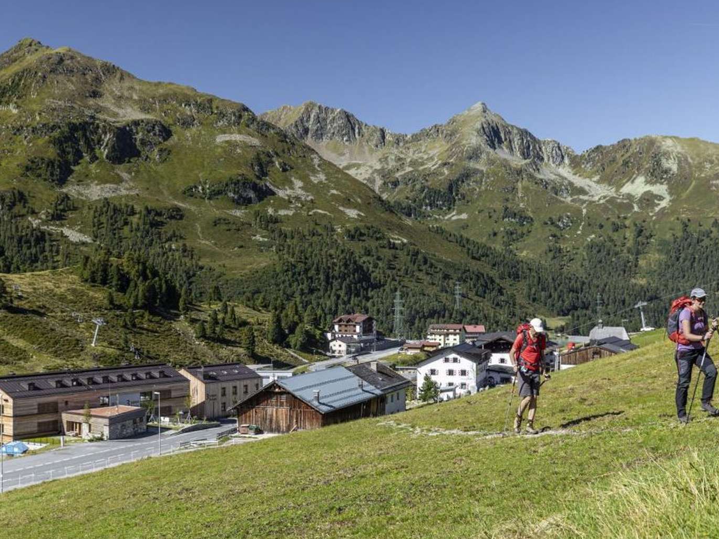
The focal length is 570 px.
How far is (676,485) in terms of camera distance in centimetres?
670

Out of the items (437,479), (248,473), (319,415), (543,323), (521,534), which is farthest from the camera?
(319,415)

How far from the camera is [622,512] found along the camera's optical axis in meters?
6.35

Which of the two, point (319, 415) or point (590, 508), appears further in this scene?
point (319, 415)

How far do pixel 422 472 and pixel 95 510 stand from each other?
48.8ft

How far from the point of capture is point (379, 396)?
7580 centimetres

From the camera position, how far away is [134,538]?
54.9ft

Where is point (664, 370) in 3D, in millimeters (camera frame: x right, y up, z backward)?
(16514, -5494, -30700)

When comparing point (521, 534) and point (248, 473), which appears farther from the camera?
point (248, 473)

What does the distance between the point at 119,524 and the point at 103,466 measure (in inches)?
1894

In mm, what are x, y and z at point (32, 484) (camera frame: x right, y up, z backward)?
(-29930, -19705, -52135)

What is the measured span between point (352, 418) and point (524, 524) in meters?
65.2

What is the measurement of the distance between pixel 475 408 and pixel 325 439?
8.93 meters

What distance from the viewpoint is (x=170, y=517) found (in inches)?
736

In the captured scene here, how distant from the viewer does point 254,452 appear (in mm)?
31964

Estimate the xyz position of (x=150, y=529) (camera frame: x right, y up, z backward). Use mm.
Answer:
(-6445, -8025, -17498)

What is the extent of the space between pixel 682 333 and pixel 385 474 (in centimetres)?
975

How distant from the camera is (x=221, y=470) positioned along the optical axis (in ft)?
89.0

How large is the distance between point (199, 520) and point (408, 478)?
647 cm

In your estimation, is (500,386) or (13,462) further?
(13,462)

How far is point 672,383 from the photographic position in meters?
26.5

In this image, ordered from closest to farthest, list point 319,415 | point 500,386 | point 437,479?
point 437,479 < point 500,386 < point 319,415

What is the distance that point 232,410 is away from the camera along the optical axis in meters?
73.7
